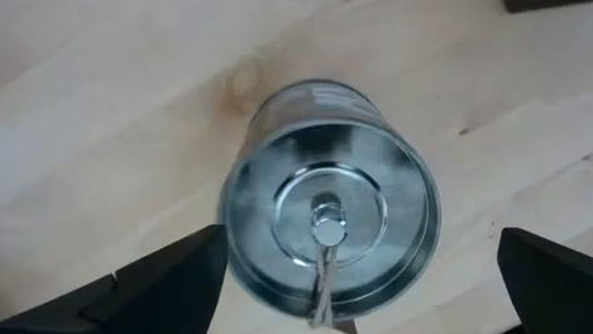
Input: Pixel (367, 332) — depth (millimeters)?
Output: 260
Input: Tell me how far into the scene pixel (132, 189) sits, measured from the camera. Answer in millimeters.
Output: 227
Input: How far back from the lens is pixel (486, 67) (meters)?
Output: 0.207
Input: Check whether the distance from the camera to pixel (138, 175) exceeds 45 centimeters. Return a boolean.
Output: False
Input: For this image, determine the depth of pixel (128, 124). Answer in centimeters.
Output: 21.6
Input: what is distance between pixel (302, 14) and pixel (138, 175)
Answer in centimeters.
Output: 12.0
